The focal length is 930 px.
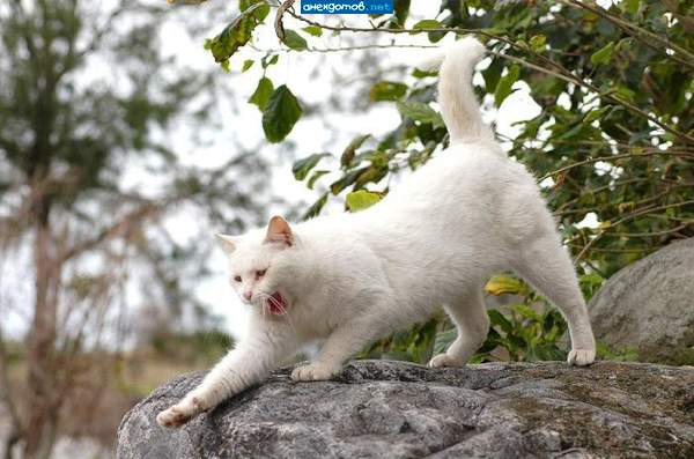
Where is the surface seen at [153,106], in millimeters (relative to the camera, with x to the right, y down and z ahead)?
(-2101, -1330, 10094)

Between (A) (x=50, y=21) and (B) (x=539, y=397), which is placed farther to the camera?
(A) (x=50, y=21)

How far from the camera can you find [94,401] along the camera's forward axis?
8539 mm

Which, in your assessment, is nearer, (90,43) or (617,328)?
(617,328)

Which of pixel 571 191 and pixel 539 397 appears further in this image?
pixel 571 191

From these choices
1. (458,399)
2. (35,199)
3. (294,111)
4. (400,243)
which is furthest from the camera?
(35,199)

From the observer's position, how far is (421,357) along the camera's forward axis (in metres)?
4.09

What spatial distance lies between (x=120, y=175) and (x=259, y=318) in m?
7.93

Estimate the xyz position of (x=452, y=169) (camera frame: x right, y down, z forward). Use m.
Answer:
(0.38, -0.22, 3.33)

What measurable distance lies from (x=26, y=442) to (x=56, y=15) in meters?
4.60

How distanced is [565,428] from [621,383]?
569mm

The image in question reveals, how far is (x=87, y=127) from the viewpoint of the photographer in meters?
10.4

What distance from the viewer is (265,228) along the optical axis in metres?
3.08

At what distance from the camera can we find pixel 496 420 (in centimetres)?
243

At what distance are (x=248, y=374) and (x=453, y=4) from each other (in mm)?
2163

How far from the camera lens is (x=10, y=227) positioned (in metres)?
8.70

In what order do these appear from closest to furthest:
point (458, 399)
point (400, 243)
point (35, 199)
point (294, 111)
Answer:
point (458, 399) < point (400, 243) < point (294, 111) < point (35, 199)

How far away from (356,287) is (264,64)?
1.15 m

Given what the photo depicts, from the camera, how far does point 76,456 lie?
1034 cm

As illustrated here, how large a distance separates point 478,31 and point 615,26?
2.05 feet

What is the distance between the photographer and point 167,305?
9.85 m

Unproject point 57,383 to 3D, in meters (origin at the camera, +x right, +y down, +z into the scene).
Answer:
(-2.62, 1.39, 8.43)

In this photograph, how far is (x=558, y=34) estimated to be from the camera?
4145 mm
